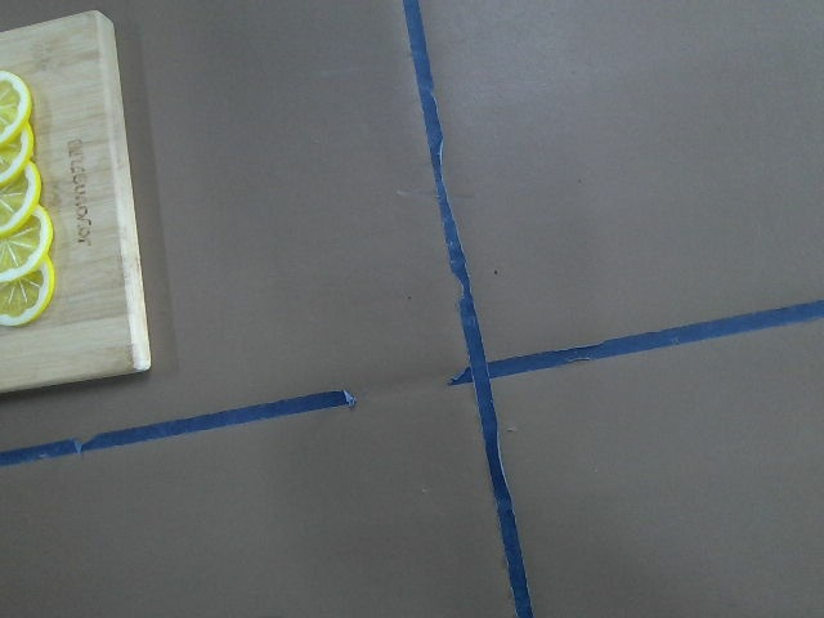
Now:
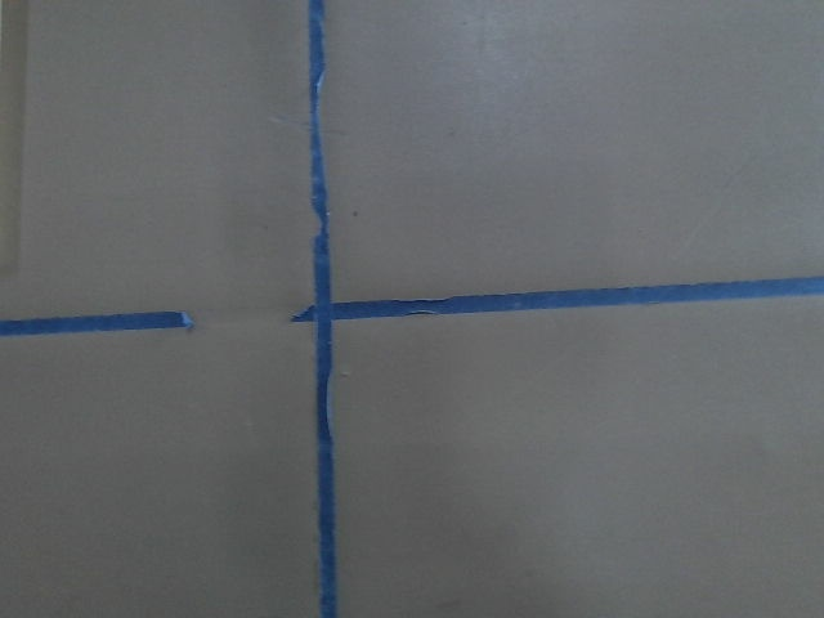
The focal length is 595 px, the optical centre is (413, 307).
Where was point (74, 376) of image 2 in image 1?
[248, 466]
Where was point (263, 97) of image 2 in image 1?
[388, 173]
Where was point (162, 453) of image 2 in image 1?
[344, 530]
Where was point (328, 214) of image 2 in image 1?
[469, 276]
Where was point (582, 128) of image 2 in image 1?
[711, 154]
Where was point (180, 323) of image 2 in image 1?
[343, 401]
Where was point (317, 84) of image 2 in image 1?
[438, 153]
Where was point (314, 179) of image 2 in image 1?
[450, 244]
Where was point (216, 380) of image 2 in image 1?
[386, 452]
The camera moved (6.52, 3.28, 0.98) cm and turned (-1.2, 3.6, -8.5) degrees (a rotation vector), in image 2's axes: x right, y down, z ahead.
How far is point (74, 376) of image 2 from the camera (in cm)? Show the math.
Match in image 1: (248, 466)
Lens distortion: small
With the camera's turn undone = (248, 466) rotated by (1.2, -3.6, 8.5) degrees = (187, 427)
Shift in x = 187 - 74 = 113 px
Pixels from centre = 187 - 413 = -226 px
Depth = (focal length * move right - pixels from centre * move ahead) / shift = (595 * 6.52 - (-226) * 0.98) / 113 = (3879.4 - (-221.48)) / 113 = 4100.88 / 113 = 36.3 cm
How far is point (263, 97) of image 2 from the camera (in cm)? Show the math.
Match in image 1: (388, 173)
Lens distortion: small
With the camera's turn undone = (388, 173) rotated by (1.2, -3.6, 8.5) degrees = (372, 154)
Shift in x = 372 - 263 = 109 px
Pixels from centre = 372 - 413 = -41 px
Depth = (focal length * move right - pixels from centre * move ahead) / shift = (595 * 6.52 - (-41) * 0.98) / 109 = (3879.4 - (-40.18)) / 109 = 3919.58 / 109 = 36.0 cm
